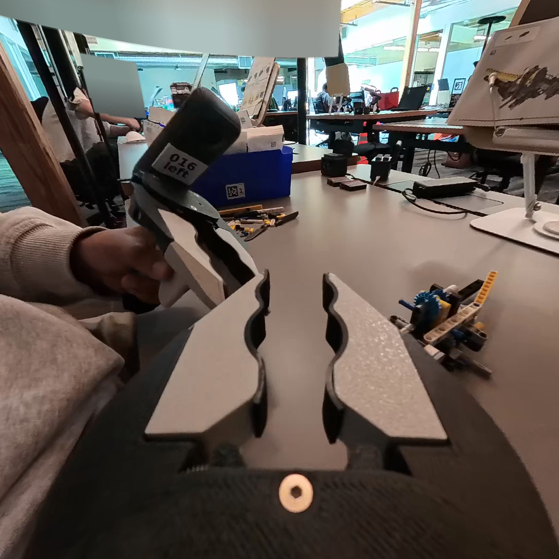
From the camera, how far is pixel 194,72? 5.281 metres.
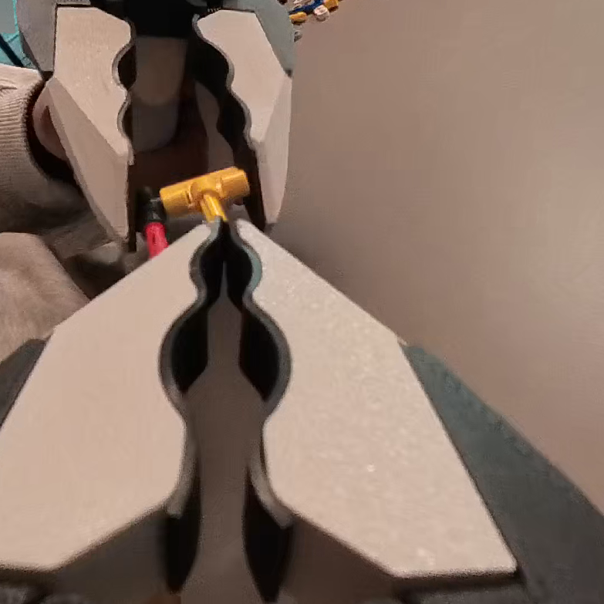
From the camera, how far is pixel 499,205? 0.237 metres.
